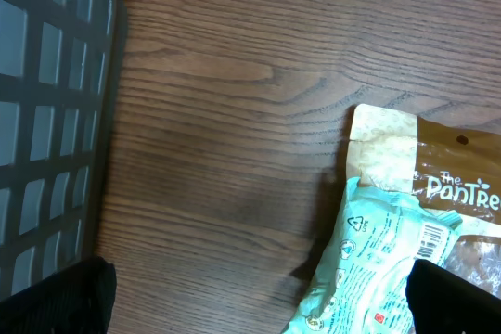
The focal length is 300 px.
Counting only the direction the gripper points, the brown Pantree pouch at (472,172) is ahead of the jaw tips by 10.4 cm.
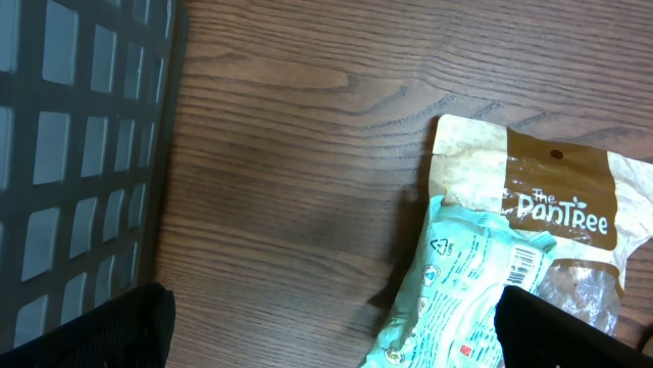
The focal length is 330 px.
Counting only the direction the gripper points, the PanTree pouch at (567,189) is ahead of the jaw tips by 10.4 cm.
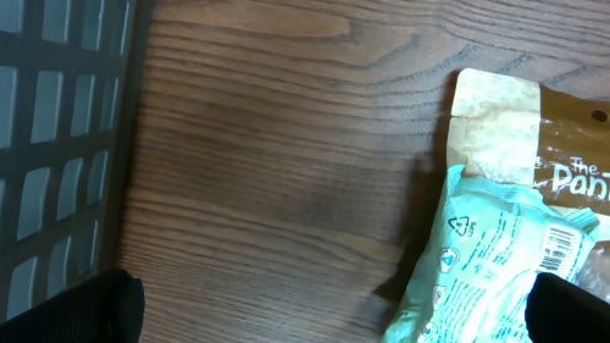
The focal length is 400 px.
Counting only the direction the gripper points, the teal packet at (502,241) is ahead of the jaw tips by 7.4 cm.
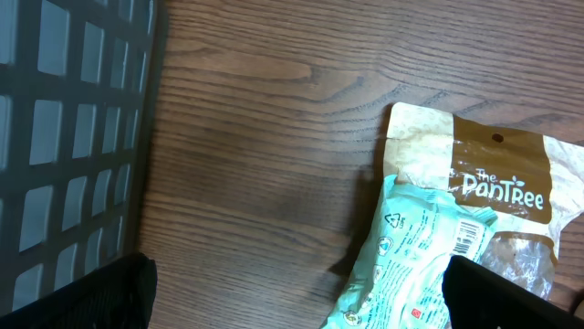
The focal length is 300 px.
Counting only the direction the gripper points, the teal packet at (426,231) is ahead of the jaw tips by 7.4 cm.
